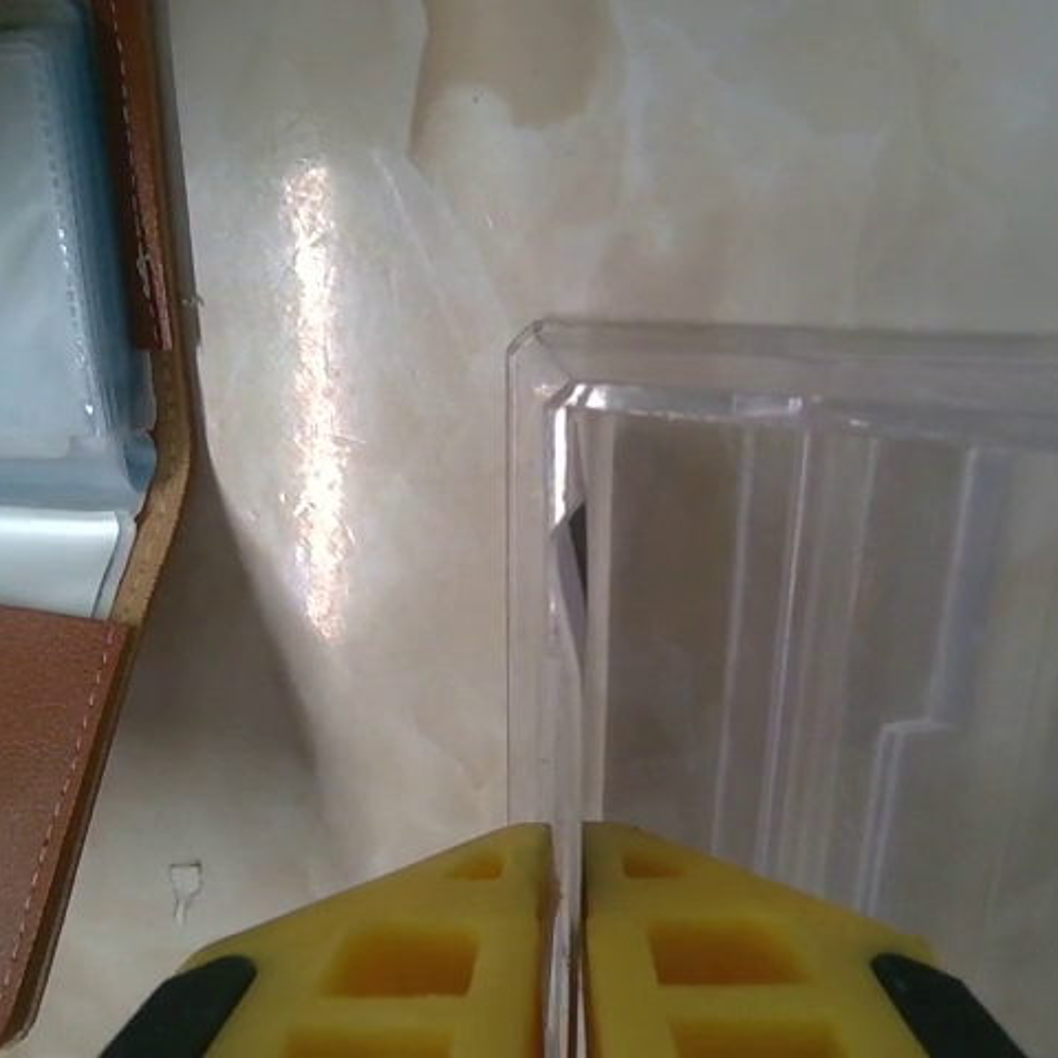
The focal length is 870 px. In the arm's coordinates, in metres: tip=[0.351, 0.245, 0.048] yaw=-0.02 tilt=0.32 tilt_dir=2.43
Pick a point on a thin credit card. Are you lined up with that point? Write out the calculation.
Thin credit card: pixel (569, 574)
Where the gripper would land: (626, 712)
Error right in the picture ≈ -0.008 m
Error up in the picture ≈ 0.021 m
Picture right, in the arm's axes = (cos(yaw), sin(yaw)) = (cos(-0.02), sin(-0.02)) = (1.000, -0.020)
Picture up, in the arm's axes = (-sin(yaw), cos(yaw)) = (0.020, 1.000)
Move = error right × picture right + error up × picture up = -0.008 × (1.000, -0.020) + 0.021 × (0.020, 1.000) = (-0.008, 0.021) m
Goal = tip + move = (0.351, 0.245) + (-0.008, 0.021) = (0.343, 0.266) m
Length of the move = √((-0.008)² + 0.021²) = 0.022 m
Lined up (within 0.02 m)? 0.022 ≥ 0.02, so no
